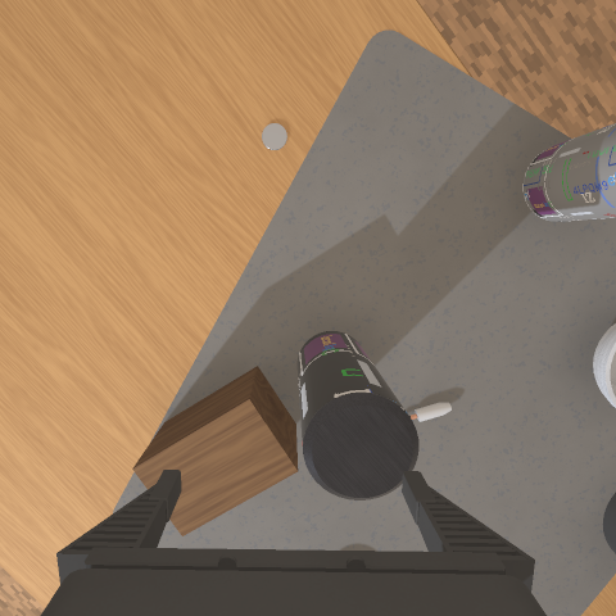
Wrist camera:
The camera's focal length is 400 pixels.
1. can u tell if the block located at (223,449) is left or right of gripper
Left, as far as I can tell.
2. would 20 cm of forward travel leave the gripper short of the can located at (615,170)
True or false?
false
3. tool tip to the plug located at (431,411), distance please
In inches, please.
I estimate 7.4 in.
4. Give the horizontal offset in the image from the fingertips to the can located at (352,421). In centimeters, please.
About 2.7 cm right.
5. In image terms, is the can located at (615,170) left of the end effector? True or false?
false
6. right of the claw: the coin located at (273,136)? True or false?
false
